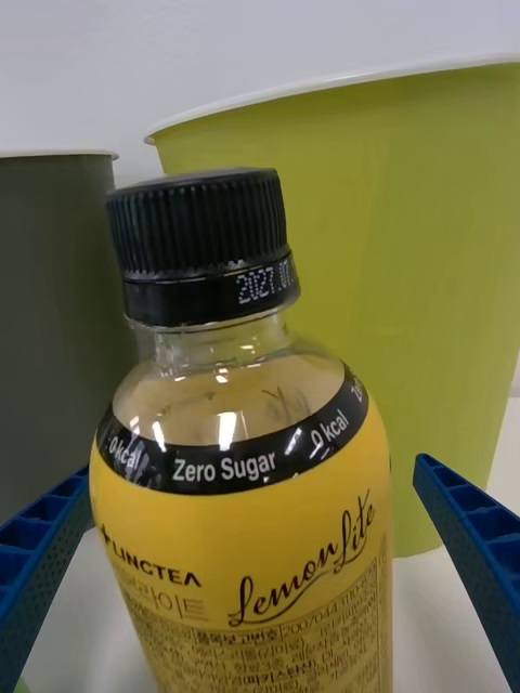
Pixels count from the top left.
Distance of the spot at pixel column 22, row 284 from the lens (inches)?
About 8.3 in.
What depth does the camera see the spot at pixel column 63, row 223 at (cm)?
About 21.9 cm.
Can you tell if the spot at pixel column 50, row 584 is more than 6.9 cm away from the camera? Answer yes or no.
Yes.
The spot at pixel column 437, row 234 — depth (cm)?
About 15.4 cm.
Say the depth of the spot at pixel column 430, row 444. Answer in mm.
About 202 mm.
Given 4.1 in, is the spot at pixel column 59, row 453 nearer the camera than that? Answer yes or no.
No.
